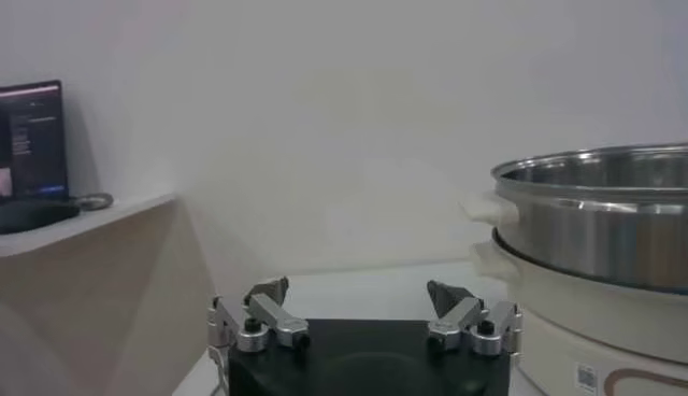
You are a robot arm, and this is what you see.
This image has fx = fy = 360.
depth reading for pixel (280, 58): 0.70 meters
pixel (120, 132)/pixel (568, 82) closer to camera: pixel (568, 82)
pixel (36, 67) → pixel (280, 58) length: 0.54 meters
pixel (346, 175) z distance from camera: 0.74 meters
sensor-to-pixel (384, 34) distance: 0.68 meters
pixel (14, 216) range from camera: 0.49 meters
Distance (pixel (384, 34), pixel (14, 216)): 0.66 meters
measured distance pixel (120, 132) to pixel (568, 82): 0.92 meters
